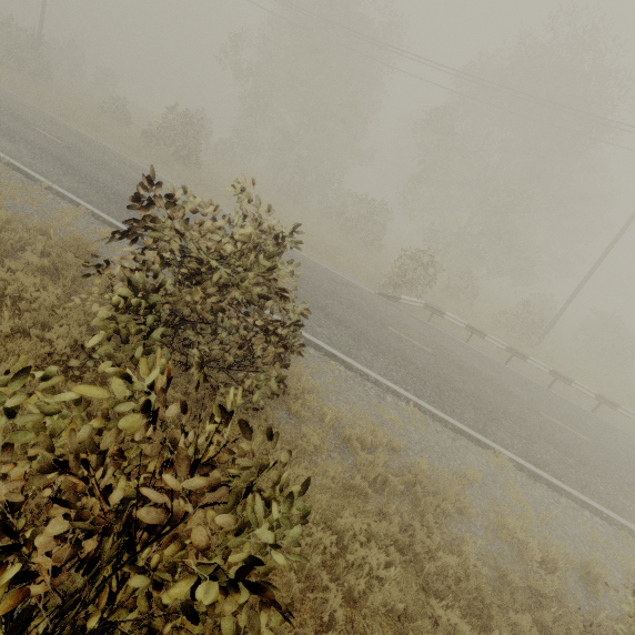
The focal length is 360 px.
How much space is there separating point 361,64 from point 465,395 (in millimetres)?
27257

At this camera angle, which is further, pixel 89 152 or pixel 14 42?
pixel 14 42

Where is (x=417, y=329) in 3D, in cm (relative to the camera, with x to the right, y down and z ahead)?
(406, 45, 1431)

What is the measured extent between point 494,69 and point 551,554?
3031 centimetres

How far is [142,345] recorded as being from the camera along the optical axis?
4702mm

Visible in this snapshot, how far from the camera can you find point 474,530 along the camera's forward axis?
6593 millimetres

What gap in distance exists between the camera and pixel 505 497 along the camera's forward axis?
25.6ft

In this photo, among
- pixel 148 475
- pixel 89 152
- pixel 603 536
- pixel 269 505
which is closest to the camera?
pixel 148 475

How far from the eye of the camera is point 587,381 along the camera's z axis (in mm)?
17731

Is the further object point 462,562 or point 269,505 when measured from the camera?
point 462,562

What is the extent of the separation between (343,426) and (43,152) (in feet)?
49.1

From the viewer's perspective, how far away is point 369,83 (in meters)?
28.8

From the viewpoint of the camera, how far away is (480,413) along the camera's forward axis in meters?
10.3

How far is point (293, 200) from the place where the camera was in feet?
92.6

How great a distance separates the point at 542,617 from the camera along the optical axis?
5203 mm

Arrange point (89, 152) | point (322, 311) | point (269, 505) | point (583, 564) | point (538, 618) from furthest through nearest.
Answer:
point (89, 152) > point (322, 311) > point (583, 564) > point (538, 618) > point (269, 505)

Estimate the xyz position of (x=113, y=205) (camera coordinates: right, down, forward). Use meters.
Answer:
(-6.82, -3.76, 11.85)

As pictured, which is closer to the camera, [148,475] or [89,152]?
[148,475]

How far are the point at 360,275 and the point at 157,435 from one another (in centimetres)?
1712

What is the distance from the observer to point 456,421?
30.9ft

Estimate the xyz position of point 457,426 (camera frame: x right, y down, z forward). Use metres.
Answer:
(3.64, 2.81, 9.24)
